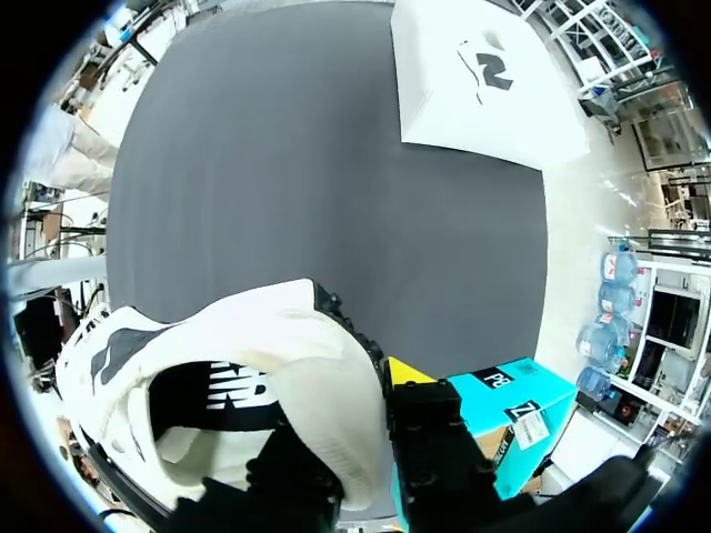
Measured from the camera, point (489,291) is 36.5 centimeters away.
The camera is separated from point (357,118) by 31.1 centimeters.
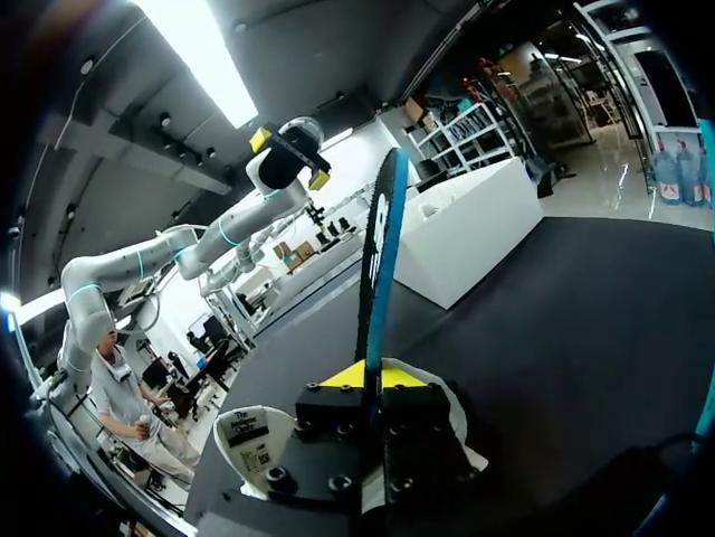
Measured from the camera, point (408,320) is 41.0 centimeters away.
The camera is separated from point (225,188) by 382.2 centimeters.
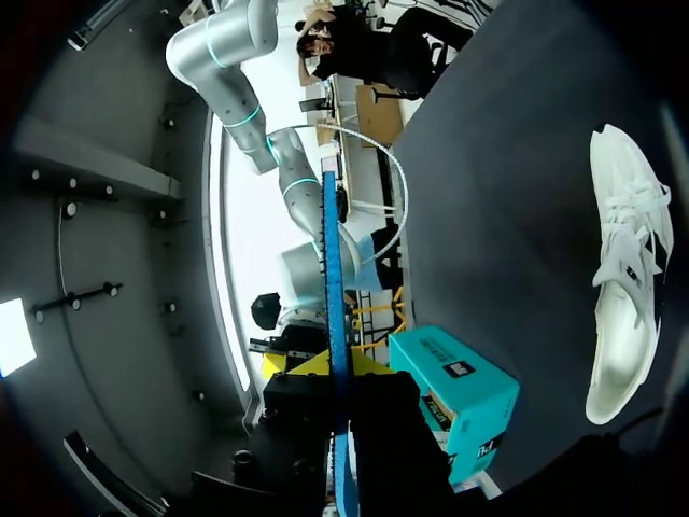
Measured from the camera, the teal shoebox at pixel (458,393) is 31.6 centimeters away.
The camera is separated from point (170,155) by 237.9 centimeters.
